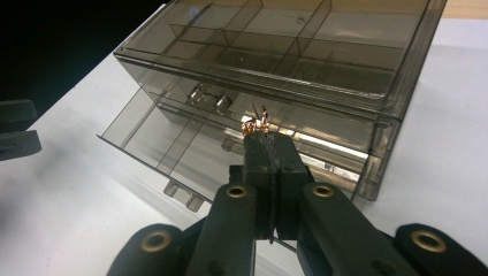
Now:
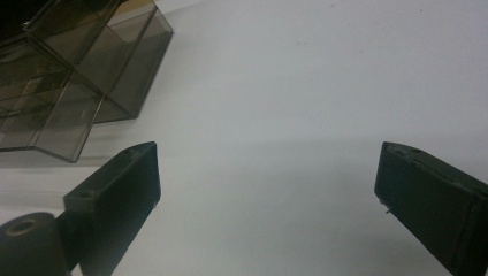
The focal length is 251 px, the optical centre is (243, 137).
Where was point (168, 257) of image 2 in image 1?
out of view
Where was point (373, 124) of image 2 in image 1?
out of view
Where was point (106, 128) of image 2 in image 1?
hidden
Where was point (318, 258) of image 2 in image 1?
out of view
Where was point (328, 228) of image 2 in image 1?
out of view
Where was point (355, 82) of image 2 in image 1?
out of view
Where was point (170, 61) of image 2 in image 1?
[419, 126]
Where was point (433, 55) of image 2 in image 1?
out of view
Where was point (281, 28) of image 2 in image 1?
out of view
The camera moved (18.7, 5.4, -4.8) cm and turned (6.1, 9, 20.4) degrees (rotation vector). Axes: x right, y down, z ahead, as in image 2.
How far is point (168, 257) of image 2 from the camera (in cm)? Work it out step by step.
Same point in image 1: out of view, so can't triangulate
Depth ≈ 15.9 cm
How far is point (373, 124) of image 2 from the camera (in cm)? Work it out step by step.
Same point in image 1: out of view, so can't triangulate
Depth ≈ 15.5 cm
